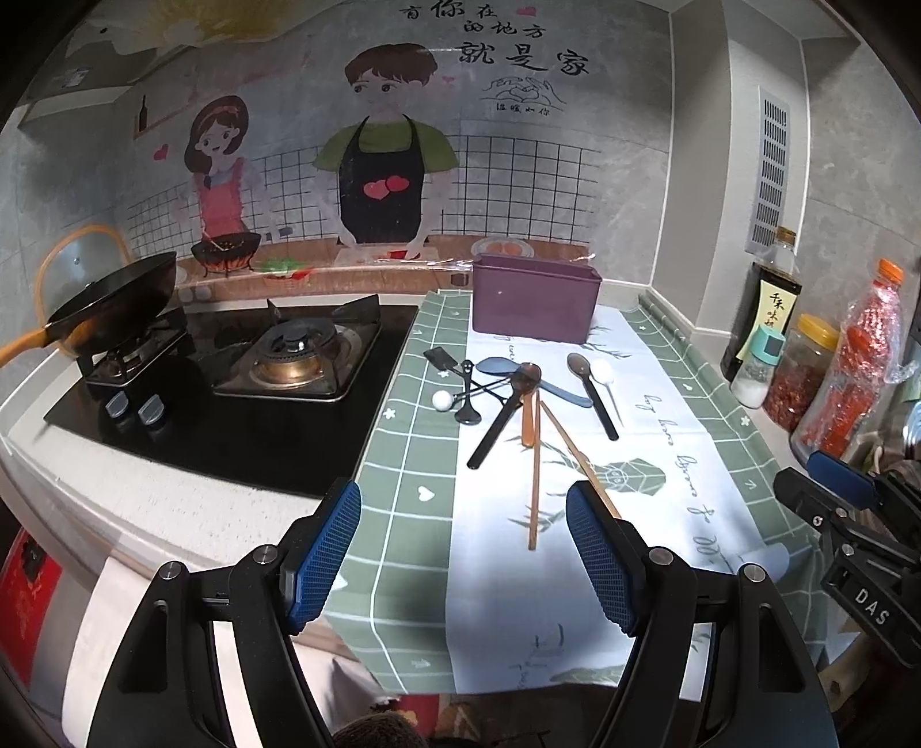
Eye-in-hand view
1. Set the gripper width for the purple holder box: how wide is it?
179 mm
